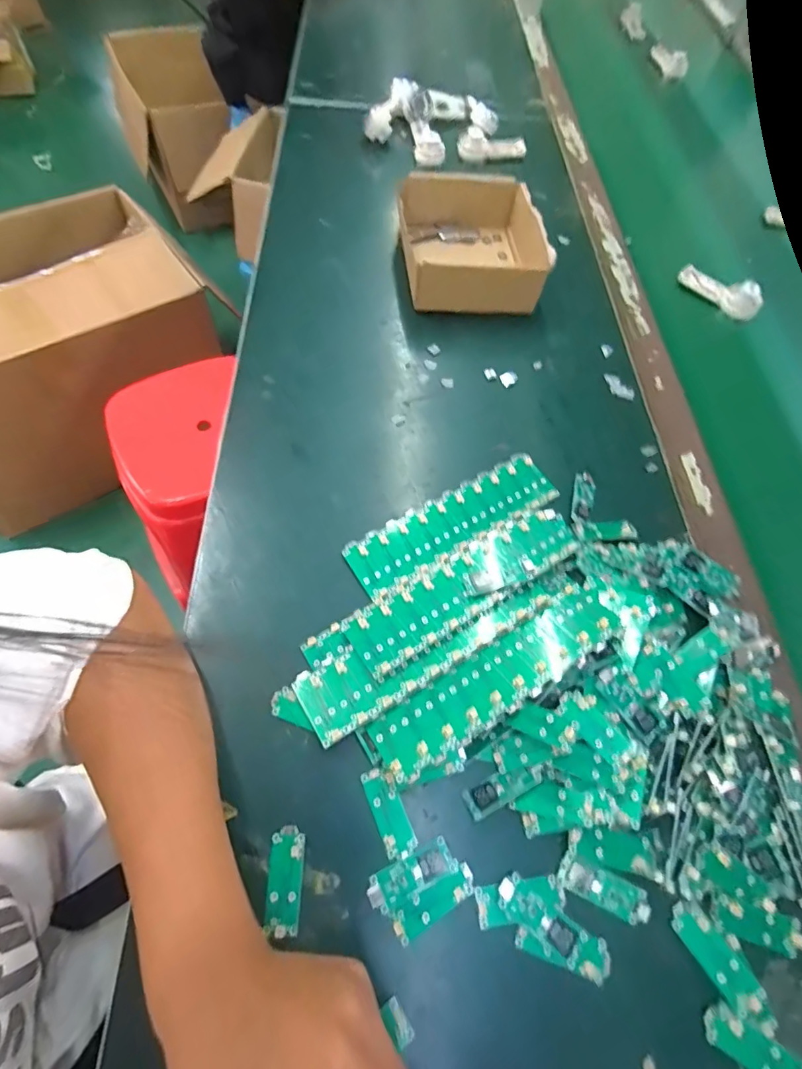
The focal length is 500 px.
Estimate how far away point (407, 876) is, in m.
0.29
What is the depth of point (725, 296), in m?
0.56
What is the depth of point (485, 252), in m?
0.52
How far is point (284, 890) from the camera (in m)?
0.28
